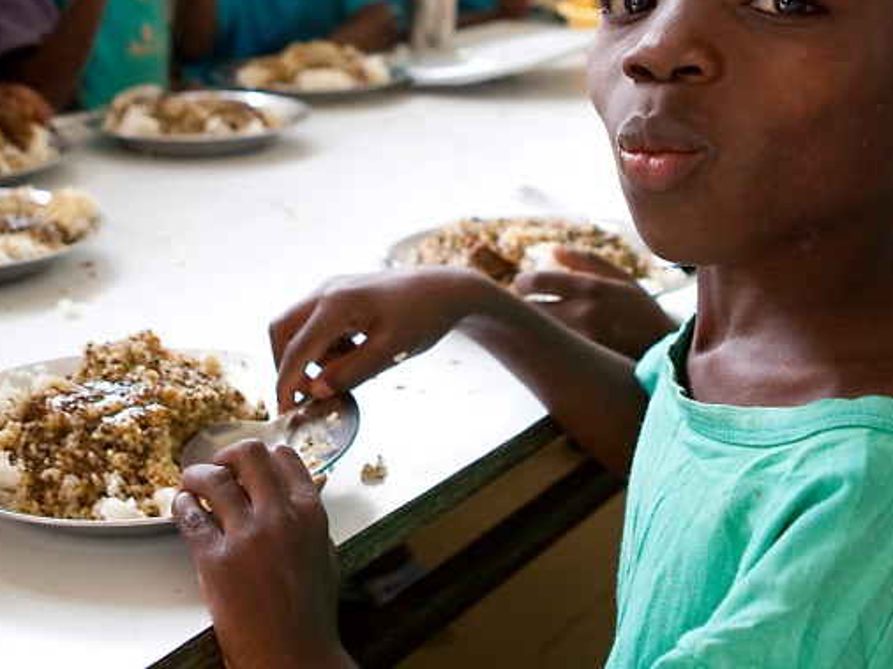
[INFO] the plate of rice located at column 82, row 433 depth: 44 in.
